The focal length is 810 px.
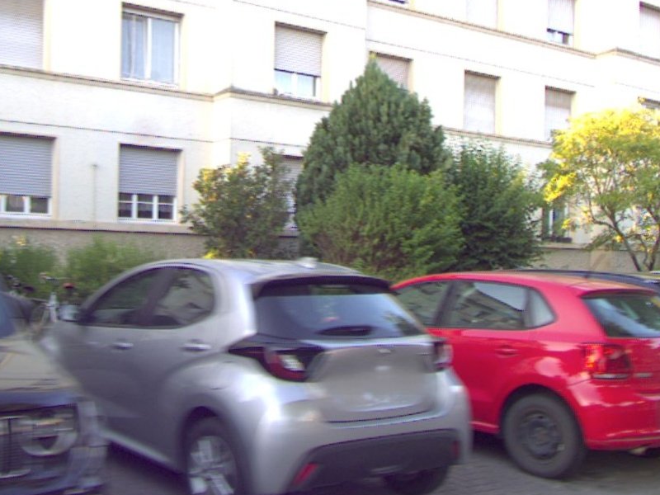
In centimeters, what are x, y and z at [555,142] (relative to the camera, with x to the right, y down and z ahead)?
(602, -275, 2378)

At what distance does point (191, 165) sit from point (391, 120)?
504 cm

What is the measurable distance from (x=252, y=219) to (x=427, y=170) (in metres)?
5.65

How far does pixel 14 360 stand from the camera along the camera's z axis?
123 inches

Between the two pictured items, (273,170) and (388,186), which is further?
(273,170)

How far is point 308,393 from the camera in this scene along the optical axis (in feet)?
14.6

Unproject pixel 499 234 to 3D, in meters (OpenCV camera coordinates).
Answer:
(3.25, -0.23, 16.94)

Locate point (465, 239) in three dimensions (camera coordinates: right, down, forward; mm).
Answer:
(2606, -145, 16897)

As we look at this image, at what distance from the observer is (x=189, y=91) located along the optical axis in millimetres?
18678

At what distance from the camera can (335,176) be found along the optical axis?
1519 cm

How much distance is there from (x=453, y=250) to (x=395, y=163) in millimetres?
2291

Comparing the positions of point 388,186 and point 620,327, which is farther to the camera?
point 388,186

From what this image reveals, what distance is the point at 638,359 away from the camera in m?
6.29

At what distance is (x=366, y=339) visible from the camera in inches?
187

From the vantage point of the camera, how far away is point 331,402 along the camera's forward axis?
456 centimetres

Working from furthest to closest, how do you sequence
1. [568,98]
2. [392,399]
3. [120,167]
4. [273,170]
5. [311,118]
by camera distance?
[568,98], [311,118], [120,167], [273,170], [392,399]

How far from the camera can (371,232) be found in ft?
47.3

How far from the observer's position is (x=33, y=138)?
16.4m

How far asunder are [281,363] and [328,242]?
10538 millimetres

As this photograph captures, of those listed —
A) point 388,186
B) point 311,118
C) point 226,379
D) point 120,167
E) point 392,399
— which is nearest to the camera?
point 226,379

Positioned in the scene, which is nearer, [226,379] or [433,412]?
[226,379]

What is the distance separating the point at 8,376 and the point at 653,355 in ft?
16.0

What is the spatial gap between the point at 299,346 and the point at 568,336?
97.0 inches
